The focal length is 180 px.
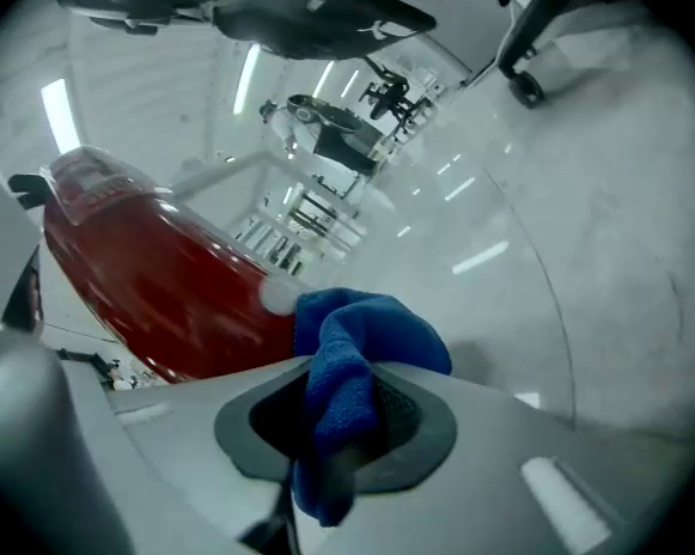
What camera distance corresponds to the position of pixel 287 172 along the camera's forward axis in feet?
3.31

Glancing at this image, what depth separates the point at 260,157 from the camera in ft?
2.89

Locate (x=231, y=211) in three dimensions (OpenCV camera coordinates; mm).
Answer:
(-765, -434, 1023)

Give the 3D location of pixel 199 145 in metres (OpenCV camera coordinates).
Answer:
(-2.561, -2.268, 2.118)

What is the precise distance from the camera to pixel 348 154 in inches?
66.09

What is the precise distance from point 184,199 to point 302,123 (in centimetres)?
150.7

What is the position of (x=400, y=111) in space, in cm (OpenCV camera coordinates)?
(60.3, -183.1, 153.1)

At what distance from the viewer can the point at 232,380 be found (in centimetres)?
6.6

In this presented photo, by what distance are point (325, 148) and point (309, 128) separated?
26.7 cm

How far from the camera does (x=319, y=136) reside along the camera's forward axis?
1491 millimetres

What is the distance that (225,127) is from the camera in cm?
221.1

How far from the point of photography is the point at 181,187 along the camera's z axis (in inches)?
20.14

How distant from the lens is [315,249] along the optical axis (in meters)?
1.45

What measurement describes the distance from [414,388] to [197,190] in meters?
0.92

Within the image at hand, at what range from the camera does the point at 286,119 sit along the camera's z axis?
1.37 m
